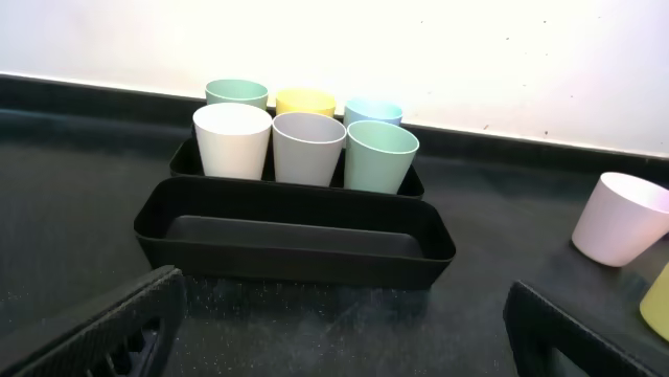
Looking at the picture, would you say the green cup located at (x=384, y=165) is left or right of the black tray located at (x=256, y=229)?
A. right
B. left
A
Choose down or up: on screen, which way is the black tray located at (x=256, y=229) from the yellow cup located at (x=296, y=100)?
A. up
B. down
B
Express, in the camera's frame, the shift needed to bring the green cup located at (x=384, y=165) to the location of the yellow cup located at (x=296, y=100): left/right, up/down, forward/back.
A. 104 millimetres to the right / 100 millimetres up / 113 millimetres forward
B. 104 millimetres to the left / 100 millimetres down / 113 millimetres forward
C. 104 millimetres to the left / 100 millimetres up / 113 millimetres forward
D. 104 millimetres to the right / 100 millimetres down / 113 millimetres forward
C
